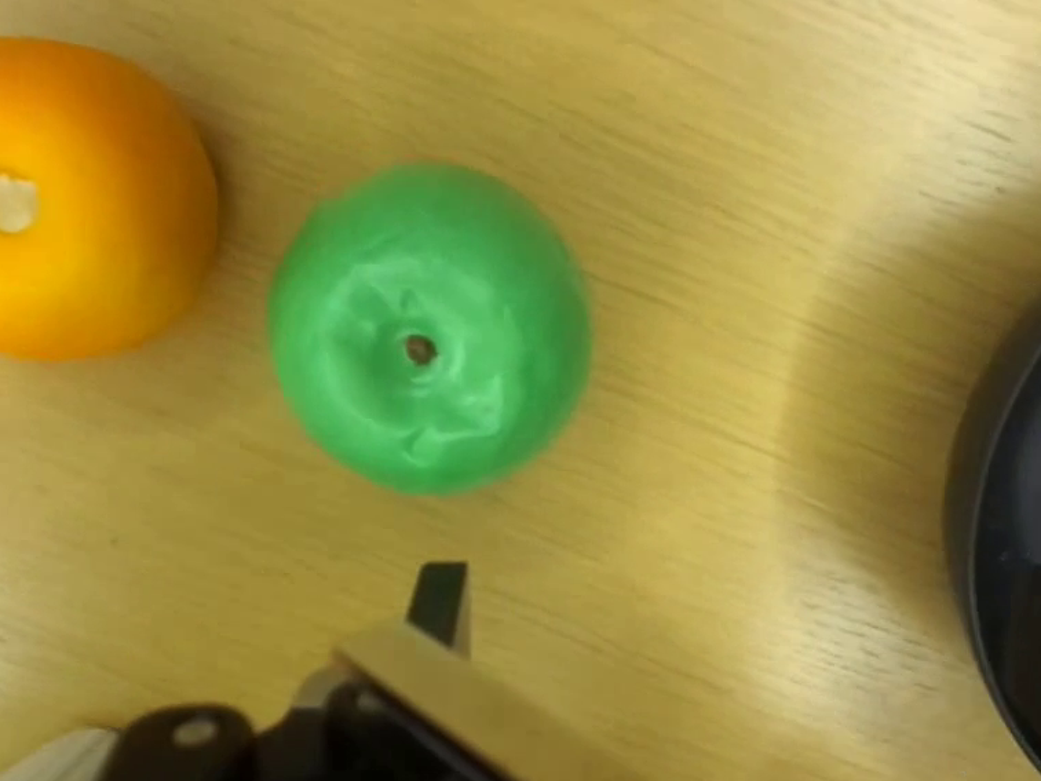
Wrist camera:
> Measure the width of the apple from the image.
It measures about 7.3 cm.
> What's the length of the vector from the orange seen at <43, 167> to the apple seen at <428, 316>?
I'd say 9.5 cm.
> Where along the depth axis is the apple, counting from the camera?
About 21.6 cm.
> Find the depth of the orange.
22.6 cm.
